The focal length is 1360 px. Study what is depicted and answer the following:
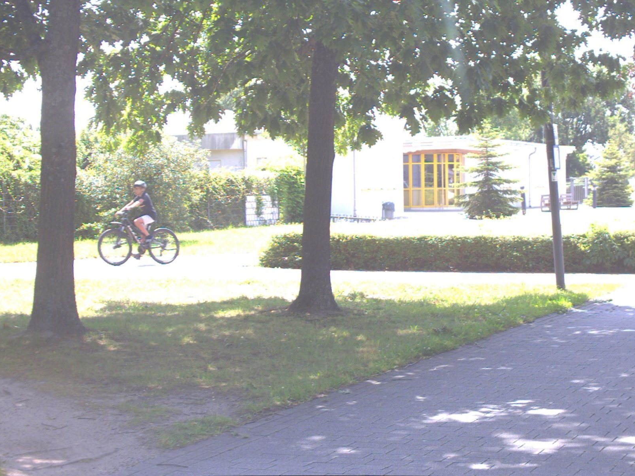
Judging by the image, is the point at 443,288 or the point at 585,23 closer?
the point at 585,23

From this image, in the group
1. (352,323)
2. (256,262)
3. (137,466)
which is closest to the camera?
(137,466)

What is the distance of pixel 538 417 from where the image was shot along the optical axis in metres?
9.23

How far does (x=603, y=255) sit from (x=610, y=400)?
1362 centimetres

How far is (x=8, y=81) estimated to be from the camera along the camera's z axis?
48.2 feet

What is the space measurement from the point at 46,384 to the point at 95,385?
396 mm

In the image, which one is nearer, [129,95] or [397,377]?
[397,377]

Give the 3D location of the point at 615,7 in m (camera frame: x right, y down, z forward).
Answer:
(3.49, -2.68, 15.92)

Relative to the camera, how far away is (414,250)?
23.4m

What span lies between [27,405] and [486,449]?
3.81 m

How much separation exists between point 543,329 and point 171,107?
5946 mm

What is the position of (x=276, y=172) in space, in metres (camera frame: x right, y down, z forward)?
(-1.34, -2.12, 44.28)

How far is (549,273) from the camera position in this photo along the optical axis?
902 inches

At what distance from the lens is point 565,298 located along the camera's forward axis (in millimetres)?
17891

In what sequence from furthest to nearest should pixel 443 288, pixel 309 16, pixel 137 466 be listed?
pixel 443 288, pixel 309 16, pixel 137 466

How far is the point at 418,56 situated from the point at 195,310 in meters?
4.59

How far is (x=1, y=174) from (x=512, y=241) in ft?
43.0

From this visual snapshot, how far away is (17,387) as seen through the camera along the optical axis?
11046mm

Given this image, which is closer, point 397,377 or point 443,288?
point 397,377

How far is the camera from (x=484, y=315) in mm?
15836

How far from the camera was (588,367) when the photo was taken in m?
11.8

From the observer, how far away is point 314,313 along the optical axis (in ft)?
50.5

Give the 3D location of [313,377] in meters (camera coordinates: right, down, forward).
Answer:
(-0.03, 1.14, 11.21)
